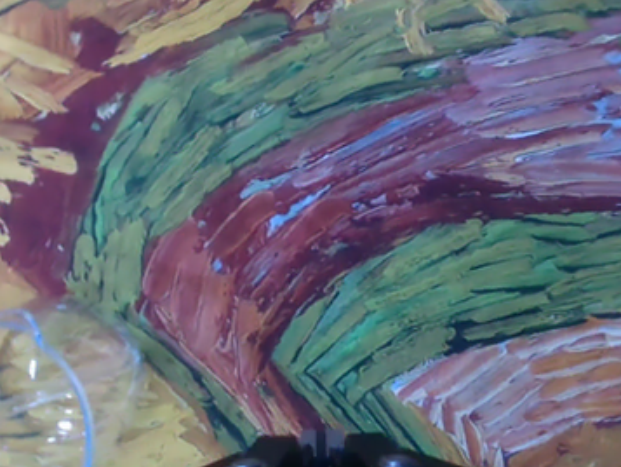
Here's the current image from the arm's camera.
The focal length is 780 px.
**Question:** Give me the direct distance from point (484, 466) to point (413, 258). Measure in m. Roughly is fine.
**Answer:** 0.12 m.

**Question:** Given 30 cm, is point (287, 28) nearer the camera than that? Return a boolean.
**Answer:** False

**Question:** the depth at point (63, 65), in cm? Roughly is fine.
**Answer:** 42 cm.

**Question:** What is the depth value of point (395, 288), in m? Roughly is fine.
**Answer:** 0.42 m.

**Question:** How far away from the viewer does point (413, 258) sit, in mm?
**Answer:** 424 mm.

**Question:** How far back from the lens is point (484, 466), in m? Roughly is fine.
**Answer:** 0.43 m.

